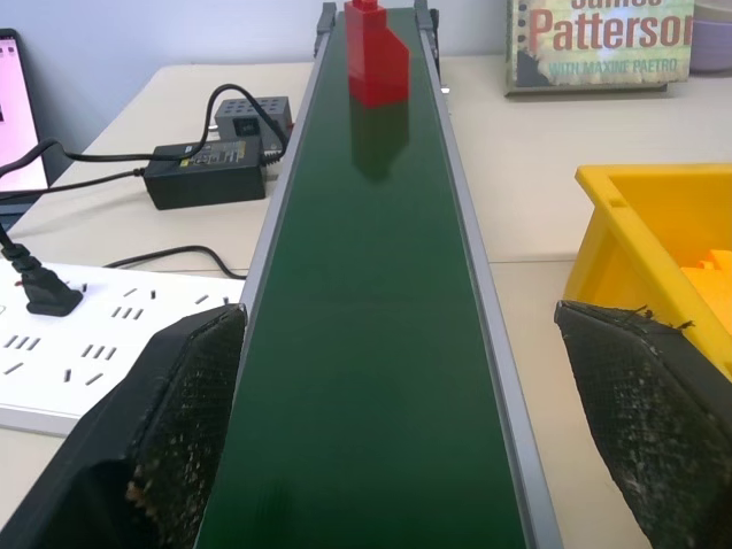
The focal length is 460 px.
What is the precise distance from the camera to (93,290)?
263 mm

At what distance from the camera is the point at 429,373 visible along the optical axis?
143mm

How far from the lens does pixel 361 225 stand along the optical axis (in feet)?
0.679

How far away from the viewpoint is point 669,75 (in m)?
0.460

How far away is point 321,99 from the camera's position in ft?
1.075

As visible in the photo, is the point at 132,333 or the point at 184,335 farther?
the point at 132,333

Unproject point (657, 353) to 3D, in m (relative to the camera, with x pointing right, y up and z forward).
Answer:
(0.045, -0.012, 0.069)

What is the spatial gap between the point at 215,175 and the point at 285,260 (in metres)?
0.196

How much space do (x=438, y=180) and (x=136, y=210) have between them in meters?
0.260

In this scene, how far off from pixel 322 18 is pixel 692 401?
520mm

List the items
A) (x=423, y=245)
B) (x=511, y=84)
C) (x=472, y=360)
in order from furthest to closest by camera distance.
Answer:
1. (x=511, y=84)
2. (x=423, y=245)
3. (x=472, y=360)

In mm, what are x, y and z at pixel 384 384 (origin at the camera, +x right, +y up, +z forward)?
(6, -34, 141)

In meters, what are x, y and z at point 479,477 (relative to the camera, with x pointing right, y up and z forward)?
(0.030, -0.053, 0.118)

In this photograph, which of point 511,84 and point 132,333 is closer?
point 132,333

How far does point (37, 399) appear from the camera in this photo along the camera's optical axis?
0.210 metres

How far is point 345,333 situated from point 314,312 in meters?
0.016

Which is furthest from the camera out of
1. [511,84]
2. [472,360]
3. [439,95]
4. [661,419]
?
[511,84]

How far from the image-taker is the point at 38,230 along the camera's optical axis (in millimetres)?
354

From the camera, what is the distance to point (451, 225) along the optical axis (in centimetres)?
20.3

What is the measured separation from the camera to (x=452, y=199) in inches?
8.63

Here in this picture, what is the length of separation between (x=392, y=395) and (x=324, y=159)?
0.161m

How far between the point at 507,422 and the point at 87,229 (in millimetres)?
349
